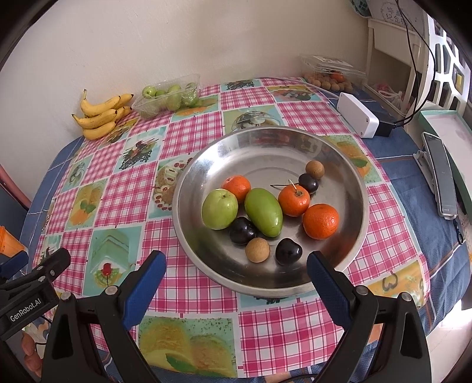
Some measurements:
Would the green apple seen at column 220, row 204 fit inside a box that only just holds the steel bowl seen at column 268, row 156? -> Yes.
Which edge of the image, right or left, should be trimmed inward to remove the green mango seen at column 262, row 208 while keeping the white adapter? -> Left.
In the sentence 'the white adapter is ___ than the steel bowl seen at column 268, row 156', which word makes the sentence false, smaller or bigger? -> Bigger.
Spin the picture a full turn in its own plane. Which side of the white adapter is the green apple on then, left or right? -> Left.
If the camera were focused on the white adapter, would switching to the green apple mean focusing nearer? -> Yes.
